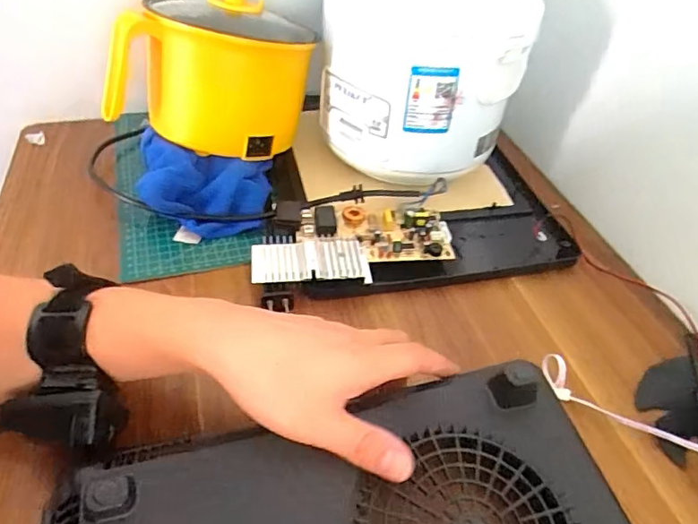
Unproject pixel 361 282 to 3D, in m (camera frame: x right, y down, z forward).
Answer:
(0.011, 0.018, 0.453)

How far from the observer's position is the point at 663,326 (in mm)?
460

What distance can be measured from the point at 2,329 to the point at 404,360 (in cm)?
25.7

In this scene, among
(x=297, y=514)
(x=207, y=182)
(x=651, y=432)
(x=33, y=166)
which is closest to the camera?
(x=297, y=514)

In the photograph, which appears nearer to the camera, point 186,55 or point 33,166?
point 186,55

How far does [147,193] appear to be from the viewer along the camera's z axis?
0.497 metres

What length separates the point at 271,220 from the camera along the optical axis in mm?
504

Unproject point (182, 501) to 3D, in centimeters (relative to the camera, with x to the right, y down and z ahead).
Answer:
(-8.8, 12.6, 27.9)

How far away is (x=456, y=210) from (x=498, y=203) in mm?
48

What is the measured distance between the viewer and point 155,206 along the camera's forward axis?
1.626 ft

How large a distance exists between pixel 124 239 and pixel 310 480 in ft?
1.084

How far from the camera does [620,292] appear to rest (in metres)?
0.485

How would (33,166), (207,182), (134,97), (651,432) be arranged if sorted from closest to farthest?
(651,432) < (207,182) < (33,166) < (134,97)

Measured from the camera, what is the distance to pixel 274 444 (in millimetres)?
300

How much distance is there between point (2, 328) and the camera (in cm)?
33.5

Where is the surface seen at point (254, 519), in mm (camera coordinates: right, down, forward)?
(-50, 134, 276)

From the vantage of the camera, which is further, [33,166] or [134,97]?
[134,97]

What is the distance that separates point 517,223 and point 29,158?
1.796ft

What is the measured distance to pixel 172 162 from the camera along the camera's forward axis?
49.6 cm

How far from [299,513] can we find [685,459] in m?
0.282

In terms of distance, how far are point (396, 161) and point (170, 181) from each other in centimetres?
22.1

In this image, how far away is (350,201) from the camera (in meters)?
0.513

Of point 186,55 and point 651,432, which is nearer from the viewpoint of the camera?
point 651,432
